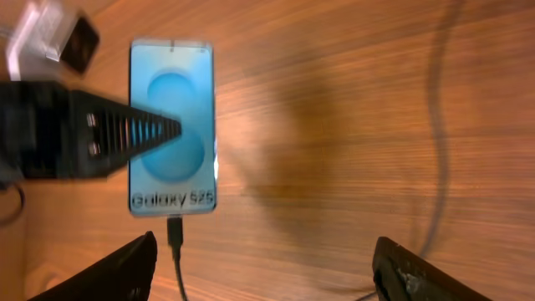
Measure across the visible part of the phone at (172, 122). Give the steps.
Real size: about 14.5 cm
Edge pixels: (172, 40), (172, 214)
Size in pixels = 214 - 40 = 174 px
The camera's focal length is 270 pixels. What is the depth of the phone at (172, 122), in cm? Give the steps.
Depth = focal length * real size / size in pixels = 270 * 14.5 / 174 = 22.5 cm
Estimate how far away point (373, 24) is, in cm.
28.1
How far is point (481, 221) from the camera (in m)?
0.23
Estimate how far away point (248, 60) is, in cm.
36.4
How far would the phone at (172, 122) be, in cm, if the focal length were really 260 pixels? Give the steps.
Depth = focal length * real size / size in pixels = 260 * 14.5 / 174 = 21.7 cm
